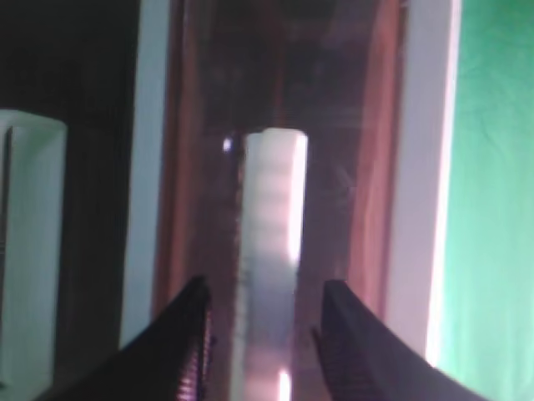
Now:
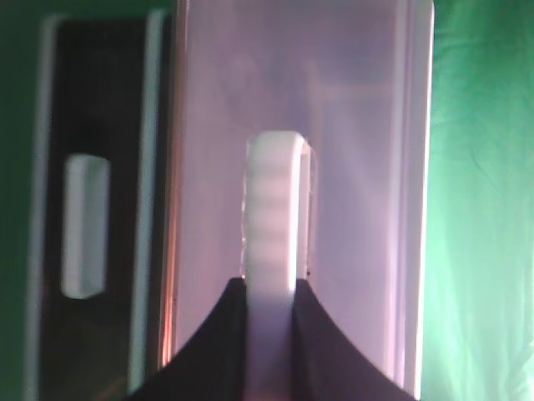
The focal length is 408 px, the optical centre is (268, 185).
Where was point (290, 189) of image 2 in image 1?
moved
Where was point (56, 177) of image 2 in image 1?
out of view
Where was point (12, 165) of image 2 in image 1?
out of view
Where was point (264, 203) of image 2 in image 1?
moved
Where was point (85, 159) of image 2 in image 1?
out of view
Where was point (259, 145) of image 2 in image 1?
moved
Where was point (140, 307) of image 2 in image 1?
out of view
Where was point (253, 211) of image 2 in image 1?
moved
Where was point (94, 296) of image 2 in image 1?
out of view
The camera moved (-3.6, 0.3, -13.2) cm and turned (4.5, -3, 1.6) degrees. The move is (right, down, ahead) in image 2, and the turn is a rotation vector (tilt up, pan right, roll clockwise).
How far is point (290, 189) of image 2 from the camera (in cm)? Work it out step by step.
Same point in image 1: it moved, so can't triangulate
Estimated depth ≈ 10.6 cm
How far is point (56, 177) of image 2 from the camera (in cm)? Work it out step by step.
Same point in image 1: out of view, so can't triangulate
Estimated depth ≈ 32.2 cm
